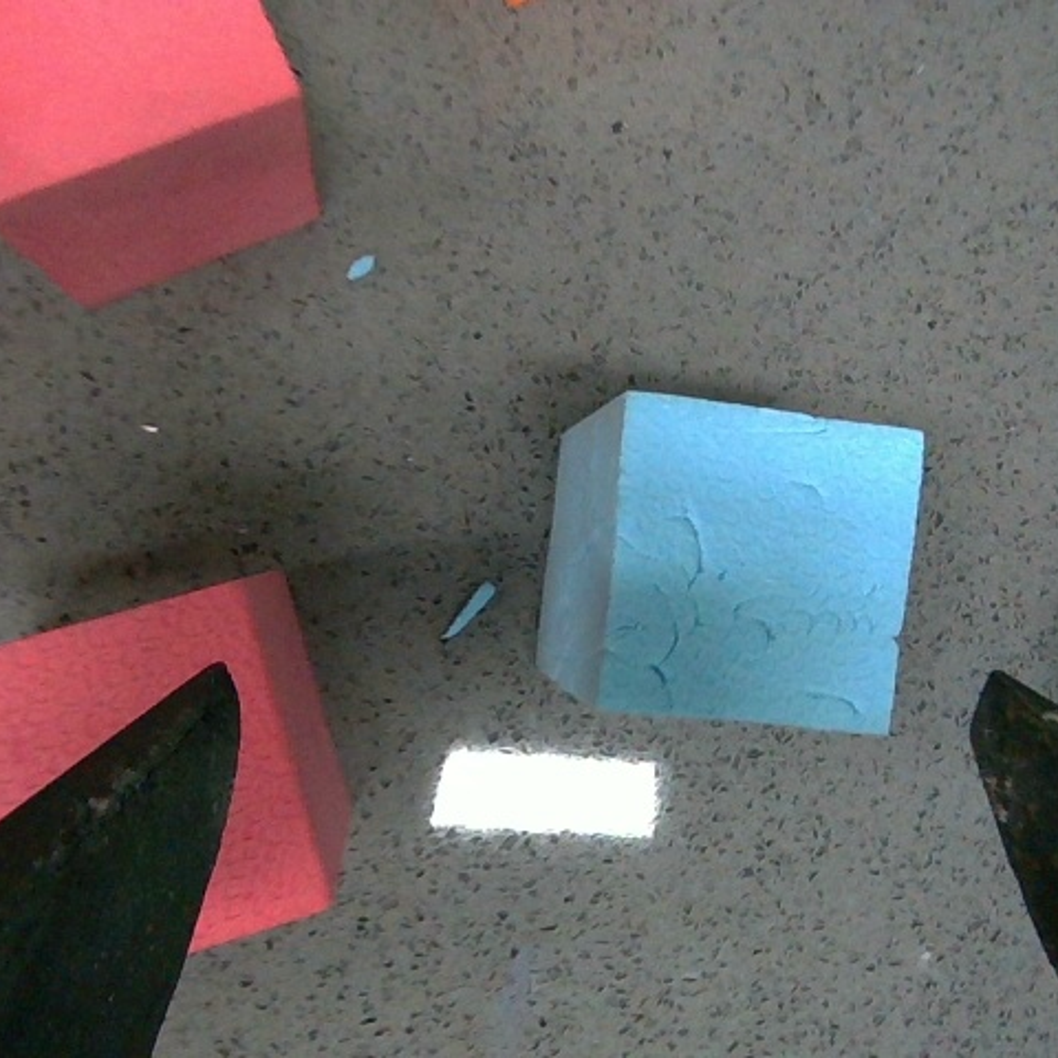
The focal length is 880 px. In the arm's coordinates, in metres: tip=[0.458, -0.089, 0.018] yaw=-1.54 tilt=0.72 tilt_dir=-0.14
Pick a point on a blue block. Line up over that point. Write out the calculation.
Blue block: pixel (728, 571)
Spot straight below the gripper: (481, 704)
Gap right in the picture ≈ 0.038 m
Gap up in the picture ≈ 0.024 m
Picture right, in the arm's axes = (cos(yaw), sin(yaw)) = (cos(-1.54), sin(-1.54)) = (0.031, -1.000)
Picture up, in the arm's axes = (-sin(yaw), cos(yaw)) = (1.000, 0.031)
Move = gap right × picture right + gap up × picture up = 0.038 × (0.031, -1.000) + 0.024 × (1.000, 0.031) = (0.025, -0.037) m
New position = tip + move = (0.458, -0.089) + (0.025, -0.037) = (0.483, -0.126) m
Length of the move = √(0.025² + (-0.037)²) = 0.045 m
Lined up already (within 0.02 m)? 0.045 ≥ 0.02, so no
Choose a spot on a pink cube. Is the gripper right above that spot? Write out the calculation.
Pink cube: pixel (126, 137)
Spot straight below the gripper: (481, 704)
Gap right in the picture ≈ -0.073 m
Gap up in the picture ≈ 0.094 m
Picture right, in the arm's axes = (cos(yaw), sin(yaw)) = (cos(-1.54), sin(-1.54)) = (0.031, -1.000)
Picture up, in the arm's axes = (-sin(yaw), cos(yaw)) = (1.000, 0.031)
Move = gap right × picture right + gap up × picture up = -0.073 × (0.031, -1.000) + 0.094 × (1.000, 0.031) = (0.092, 0.076) m
New position = tip + move = (0.458, -0.089) + (0.092, 0.076) = (0.550, -0.013) m
Length of the move = √(0.092² + 0.076²) = 0.119 m
Lined up (within 0.02 m)? 0.119 ≥ 0.02, so no
